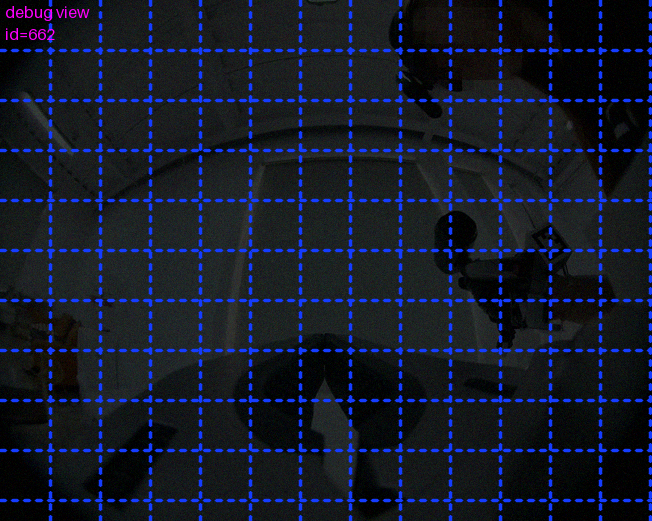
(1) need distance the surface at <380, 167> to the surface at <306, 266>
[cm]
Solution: 126.4
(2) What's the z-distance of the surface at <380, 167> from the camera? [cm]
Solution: 141.6
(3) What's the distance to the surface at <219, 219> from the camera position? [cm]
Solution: 98.8
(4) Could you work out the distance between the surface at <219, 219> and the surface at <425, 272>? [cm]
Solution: 150.2
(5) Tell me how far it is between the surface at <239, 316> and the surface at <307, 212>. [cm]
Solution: 88.6
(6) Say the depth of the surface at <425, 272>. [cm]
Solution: 98.0
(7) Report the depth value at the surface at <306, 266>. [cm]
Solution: 101.1
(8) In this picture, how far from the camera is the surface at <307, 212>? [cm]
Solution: 118.8
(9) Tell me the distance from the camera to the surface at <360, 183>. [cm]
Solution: 131.7
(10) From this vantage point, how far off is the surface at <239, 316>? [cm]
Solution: 88.4
